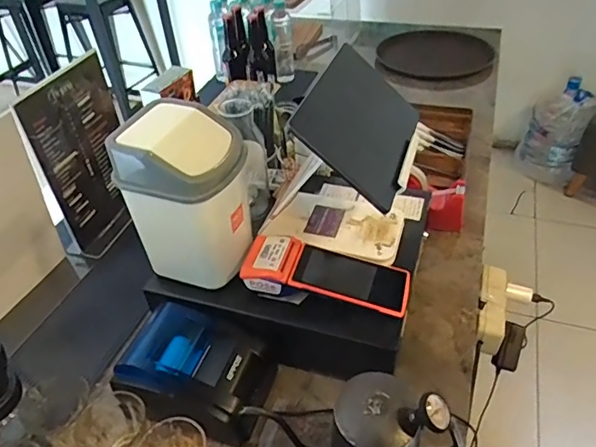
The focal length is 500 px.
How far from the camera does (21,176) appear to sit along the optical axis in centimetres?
74.8

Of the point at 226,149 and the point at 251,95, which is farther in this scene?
the point at 251,95

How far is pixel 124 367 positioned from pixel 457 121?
86.8cm

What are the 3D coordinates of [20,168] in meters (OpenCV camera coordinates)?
(-0.413, -0.083, 0.741)

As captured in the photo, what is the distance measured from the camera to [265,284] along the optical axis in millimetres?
650

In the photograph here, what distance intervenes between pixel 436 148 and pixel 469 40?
18.36 inches

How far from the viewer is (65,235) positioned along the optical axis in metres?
0.87

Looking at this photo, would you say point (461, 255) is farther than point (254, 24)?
No

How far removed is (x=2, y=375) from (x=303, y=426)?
0.37 m

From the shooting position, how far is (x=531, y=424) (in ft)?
5.03

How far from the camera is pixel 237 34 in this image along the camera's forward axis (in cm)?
120.6

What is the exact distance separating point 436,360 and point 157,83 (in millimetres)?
786

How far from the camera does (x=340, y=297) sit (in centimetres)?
63.3

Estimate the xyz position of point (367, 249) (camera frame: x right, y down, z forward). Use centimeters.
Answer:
(9.9, 3.7, 70.3)

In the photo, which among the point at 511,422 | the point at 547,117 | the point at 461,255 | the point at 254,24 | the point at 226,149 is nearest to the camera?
the point at 226,149

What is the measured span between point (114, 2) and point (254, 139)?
2.31 metres

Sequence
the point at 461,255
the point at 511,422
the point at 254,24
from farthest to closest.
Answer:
the point at 511,422 > the point at 254,24 > the point at 461,255

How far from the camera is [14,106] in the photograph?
70.9 cm

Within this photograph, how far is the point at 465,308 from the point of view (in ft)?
2.51

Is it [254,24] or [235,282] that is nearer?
[235,282]

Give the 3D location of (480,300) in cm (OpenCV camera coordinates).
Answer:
(29.0, 12.4, 78.8)

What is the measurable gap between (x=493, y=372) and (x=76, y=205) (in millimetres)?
750

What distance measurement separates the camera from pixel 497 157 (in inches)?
95.10
